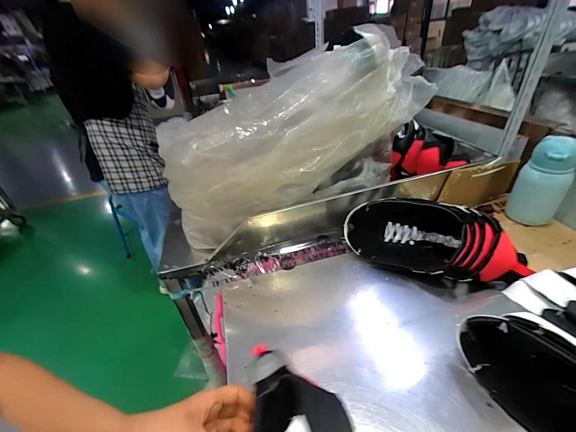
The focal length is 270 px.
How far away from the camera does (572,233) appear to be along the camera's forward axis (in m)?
0.54

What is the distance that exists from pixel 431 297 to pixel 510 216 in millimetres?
318

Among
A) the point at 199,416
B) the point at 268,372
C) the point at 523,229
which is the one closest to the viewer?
the point at 199,416

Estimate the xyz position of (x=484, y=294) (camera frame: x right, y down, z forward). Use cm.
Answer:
(33.2, 13.3, 46.0)

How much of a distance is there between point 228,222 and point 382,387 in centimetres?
37.9

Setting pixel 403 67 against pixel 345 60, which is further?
pixel 403 67

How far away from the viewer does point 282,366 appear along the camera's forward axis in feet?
1.07

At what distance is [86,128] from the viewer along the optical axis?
1.05 metres

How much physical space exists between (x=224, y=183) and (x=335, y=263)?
0.877ft

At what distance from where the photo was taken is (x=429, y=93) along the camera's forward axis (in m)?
0.60

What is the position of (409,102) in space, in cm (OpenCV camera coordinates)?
(26.1, -24.5, 58.8)

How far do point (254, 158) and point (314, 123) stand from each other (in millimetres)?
125

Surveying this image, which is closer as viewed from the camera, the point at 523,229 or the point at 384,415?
the point at 384,415

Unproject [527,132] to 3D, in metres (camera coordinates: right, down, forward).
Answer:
(0.556, -0.193, 0.633)

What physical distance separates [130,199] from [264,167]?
2.971 ft

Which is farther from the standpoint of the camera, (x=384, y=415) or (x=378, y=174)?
(x=378, y=174)

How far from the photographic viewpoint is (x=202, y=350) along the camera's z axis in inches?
28.72

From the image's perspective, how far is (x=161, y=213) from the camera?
46.22 inches

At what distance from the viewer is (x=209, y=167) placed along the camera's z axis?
492 mm

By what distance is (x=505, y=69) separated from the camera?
6.421 ft

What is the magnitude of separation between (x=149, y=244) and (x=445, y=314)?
1342 mm

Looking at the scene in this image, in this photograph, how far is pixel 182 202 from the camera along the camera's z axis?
1.848ft

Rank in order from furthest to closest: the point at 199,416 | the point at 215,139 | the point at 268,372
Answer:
the point at 215,139
the point at 268,372
the point at 199,416
